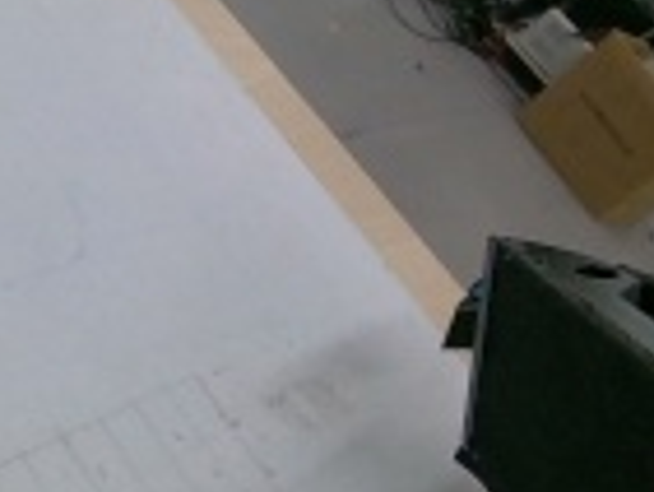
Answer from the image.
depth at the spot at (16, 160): 39.7 cm
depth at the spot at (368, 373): 48.5 cm
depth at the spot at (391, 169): 236.6 cm
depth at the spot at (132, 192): 44.2 cm
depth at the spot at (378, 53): 279.5 cm
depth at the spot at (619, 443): 8.8 cm
